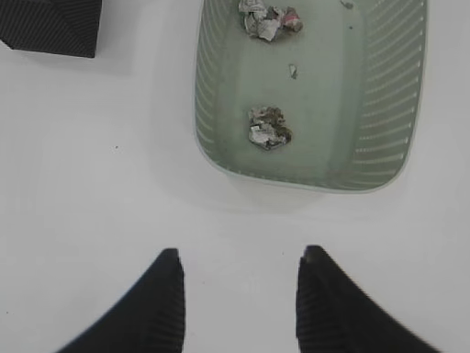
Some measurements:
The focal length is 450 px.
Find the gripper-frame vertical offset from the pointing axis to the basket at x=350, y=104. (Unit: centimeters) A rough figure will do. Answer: down by 4
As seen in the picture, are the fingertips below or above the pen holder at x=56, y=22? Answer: below
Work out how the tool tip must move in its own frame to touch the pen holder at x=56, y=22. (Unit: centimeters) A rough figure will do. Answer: left by 13, then up by 3, then forward by 24
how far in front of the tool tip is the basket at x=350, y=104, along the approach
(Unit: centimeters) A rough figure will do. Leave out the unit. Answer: 28
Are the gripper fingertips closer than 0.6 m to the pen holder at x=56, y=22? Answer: yes
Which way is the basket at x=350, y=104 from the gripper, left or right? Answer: right
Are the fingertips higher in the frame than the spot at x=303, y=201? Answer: no
